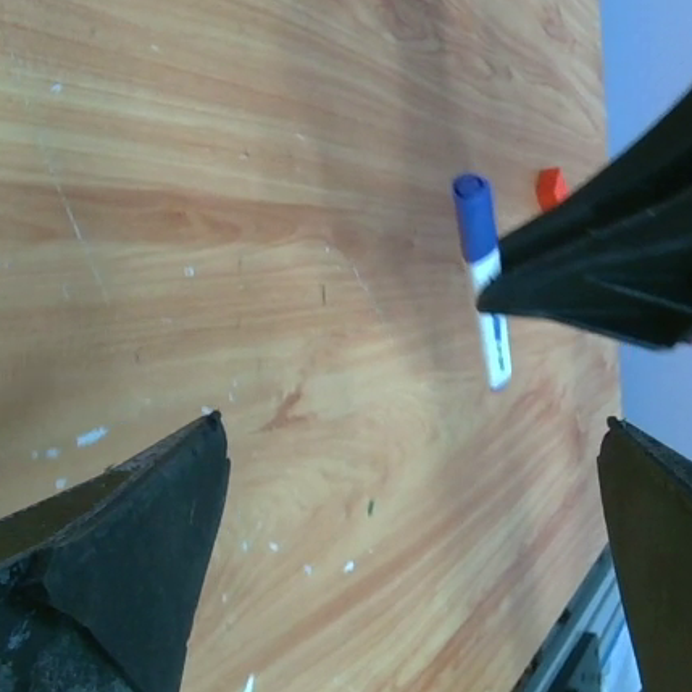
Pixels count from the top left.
Projected onto the approach axis, the distance from the fingertips to the blue cap at column 471, row 192 comes to 4 inches.
In this image, the blue cap at column 471, row 192 sits on the gripper's right.
